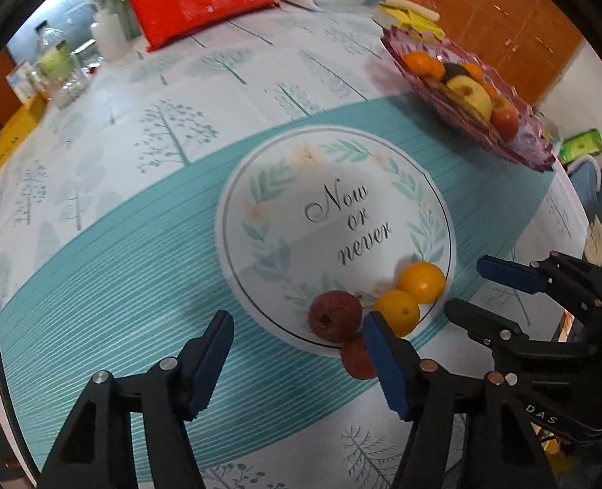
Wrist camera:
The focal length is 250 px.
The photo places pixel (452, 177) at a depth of 22 cm.
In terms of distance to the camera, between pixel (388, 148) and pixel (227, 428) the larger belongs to pixel (388, 148).
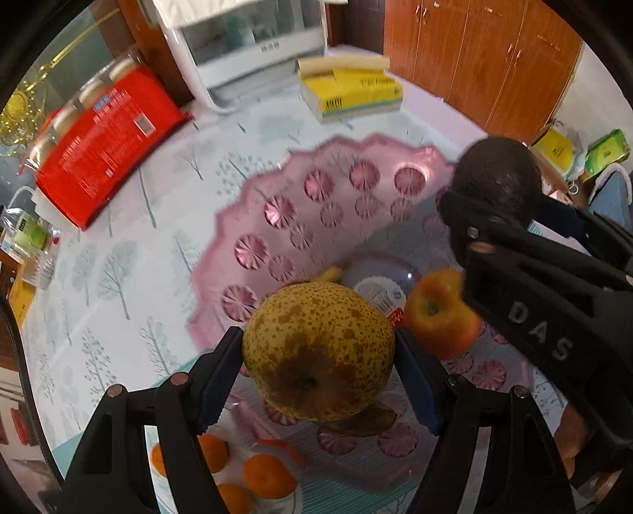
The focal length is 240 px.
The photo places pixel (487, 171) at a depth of 9 cm.
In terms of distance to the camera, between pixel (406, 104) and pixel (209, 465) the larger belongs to pixel (406, 104).
